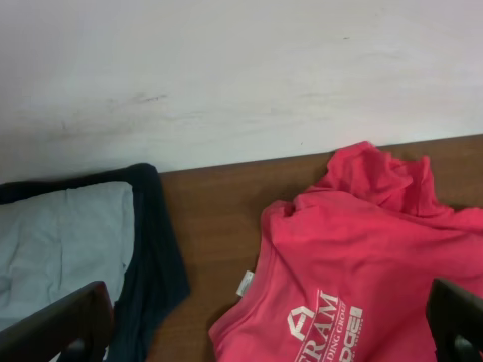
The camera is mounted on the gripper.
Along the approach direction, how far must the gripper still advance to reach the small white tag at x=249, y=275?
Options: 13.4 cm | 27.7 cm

27.7 cm

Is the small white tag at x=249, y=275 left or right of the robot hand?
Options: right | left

left

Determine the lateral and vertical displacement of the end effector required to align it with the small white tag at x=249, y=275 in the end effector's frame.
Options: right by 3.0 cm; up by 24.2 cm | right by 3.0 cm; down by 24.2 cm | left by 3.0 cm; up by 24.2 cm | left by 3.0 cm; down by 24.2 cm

left by 3.0 cm; down by 24.2 cm

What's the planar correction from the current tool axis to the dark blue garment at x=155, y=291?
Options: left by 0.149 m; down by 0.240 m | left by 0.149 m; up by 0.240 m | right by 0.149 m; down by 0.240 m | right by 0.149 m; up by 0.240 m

left by 0.149 m; down by 0.240 m

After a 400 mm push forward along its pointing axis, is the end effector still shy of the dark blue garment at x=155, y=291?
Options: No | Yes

No

